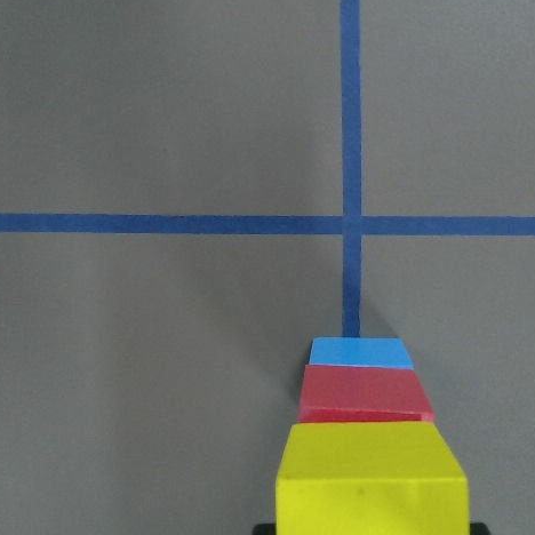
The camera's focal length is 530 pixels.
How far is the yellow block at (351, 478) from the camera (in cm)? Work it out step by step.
Real span ≈ 4.9 cm
Opposite edges: (277, 478), (465, 478)
Span in the image = 465 − 277 = 188 px
Depth = focal length × real span / span in the image = 530 × 4.9 / 188 = 13.8 cm
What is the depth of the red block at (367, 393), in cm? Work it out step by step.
Real span ≈ 4.9 cm
Opposite edges: (302, 393), (424, 393)
Span in the image = 424 − 302 = 122 px
Depth = focal length × real span / span in the image = 530 × 4.9 / 122 = 21.3 cm
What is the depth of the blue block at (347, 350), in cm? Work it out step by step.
Real span ≈ 4.7 cm
Opposite edges: (313, 349), (407, 354)
Span in the image = √((407 − 313)² + (354 − 349)²) = 94 px
Depth = focal length × real span / span in the image = 530 × 4.7 / 94 = 26.5 cm
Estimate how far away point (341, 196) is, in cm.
28.2
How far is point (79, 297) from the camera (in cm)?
29.0
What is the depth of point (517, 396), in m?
0.293
